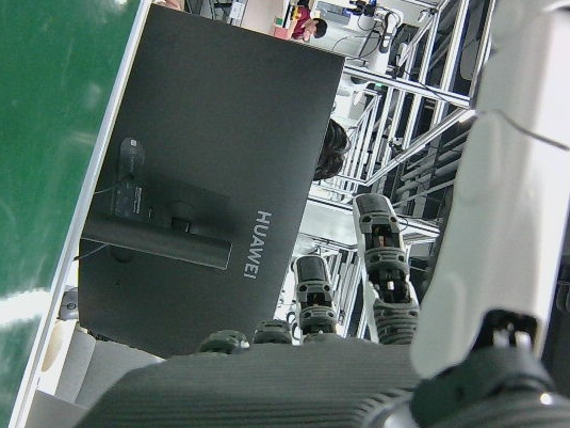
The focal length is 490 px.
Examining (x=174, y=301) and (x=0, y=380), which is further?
(x=174, y=301)

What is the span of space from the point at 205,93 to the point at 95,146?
0.386 m

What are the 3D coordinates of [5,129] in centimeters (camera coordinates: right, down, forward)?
(-9.7, -2.9, 17.2)

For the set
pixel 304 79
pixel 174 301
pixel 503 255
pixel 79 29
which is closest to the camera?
pixel 503 255

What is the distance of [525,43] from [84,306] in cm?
83.3

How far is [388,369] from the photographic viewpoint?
0.301 ft

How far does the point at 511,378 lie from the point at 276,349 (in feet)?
0.162

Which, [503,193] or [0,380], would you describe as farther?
[0,380]

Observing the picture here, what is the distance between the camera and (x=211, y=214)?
68.5cm

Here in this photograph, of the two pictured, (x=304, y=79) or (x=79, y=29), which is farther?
(x=304, y=79)

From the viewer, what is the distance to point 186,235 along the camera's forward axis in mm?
639

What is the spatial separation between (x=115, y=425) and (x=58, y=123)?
6.56 inches

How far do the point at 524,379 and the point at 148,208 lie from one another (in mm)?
677

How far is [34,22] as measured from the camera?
0.173 metres

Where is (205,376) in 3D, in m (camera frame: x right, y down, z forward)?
(-0.015, 0.030, 0.090)

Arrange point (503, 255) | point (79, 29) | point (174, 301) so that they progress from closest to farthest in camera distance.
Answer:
point (503, 255) → point (79, 29) → point (174, 301)

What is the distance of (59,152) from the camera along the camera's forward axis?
220 mm

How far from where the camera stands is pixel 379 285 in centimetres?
18.8

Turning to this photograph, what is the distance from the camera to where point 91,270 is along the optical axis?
0.767 metres

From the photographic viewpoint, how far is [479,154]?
0.075 metres

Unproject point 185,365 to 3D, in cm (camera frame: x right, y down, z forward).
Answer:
(-1.9, 2.9, 9.5)

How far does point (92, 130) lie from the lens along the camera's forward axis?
0.825 feet
